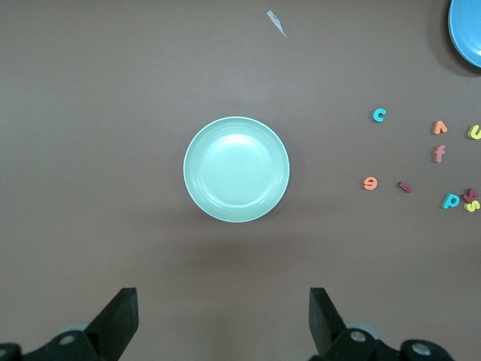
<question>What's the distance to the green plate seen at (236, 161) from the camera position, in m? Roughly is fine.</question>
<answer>The camera is 0.56m from the green plate seen at (236, 161).</answer>
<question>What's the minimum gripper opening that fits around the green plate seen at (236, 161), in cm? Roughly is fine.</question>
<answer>Approximately 20cm.</answer>
